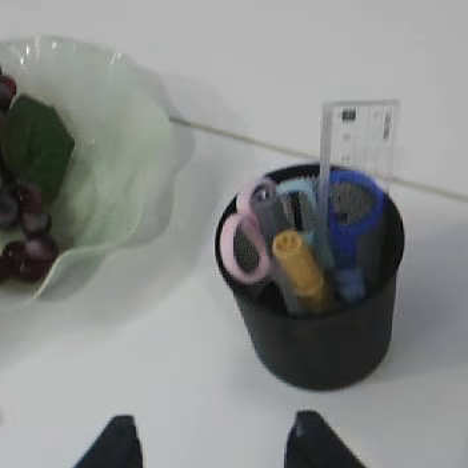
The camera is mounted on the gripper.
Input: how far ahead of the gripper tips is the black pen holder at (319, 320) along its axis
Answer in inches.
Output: 5.5
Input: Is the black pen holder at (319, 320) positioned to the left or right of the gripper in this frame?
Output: right
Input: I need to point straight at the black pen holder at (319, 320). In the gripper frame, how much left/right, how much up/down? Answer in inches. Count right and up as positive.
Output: 1.9, -1.9
